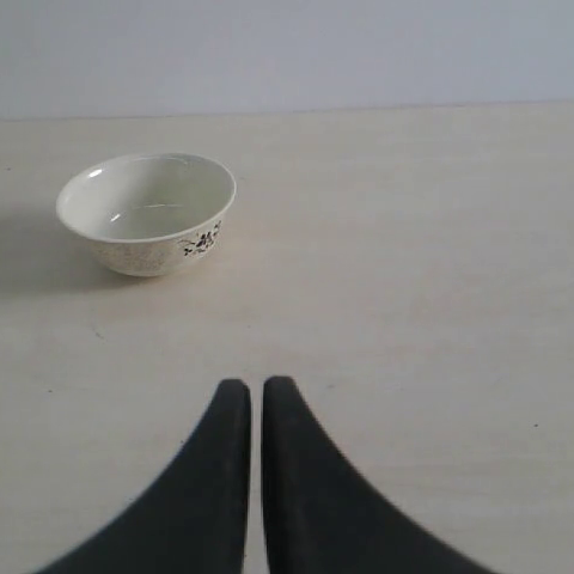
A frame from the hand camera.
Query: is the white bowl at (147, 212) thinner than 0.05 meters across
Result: No.
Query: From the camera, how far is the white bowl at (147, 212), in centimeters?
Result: 47.3 centimeters.
